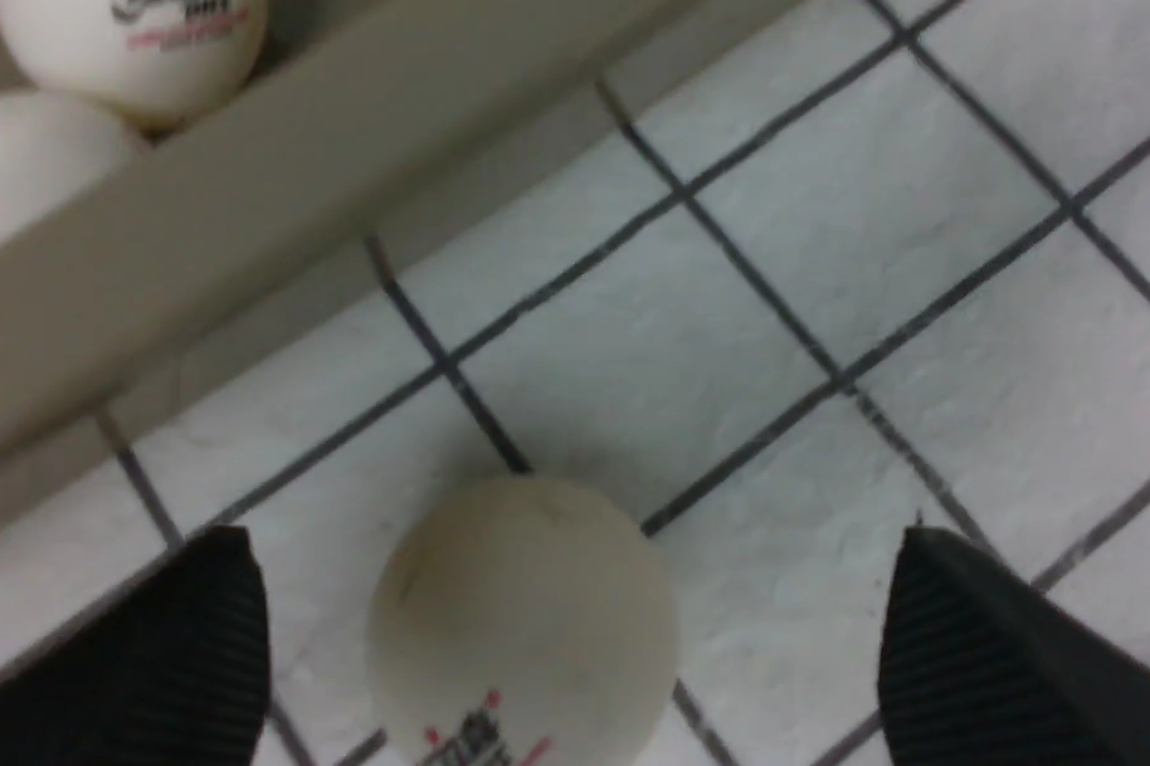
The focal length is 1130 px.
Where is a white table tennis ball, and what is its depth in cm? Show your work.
Pixel: (522, 616)
Edge pixels: (369, 621), (675, 621)
Apparent size = 675 - 369 = 306 px
Actual size ≈ 3.7 cm
Distance from the camera = focal length × actual size / apparent size = 1130 × 3.7 / 306 = 13.7 cm
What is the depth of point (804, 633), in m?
0.16
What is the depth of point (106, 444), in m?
0.16
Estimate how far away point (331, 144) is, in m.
0.10
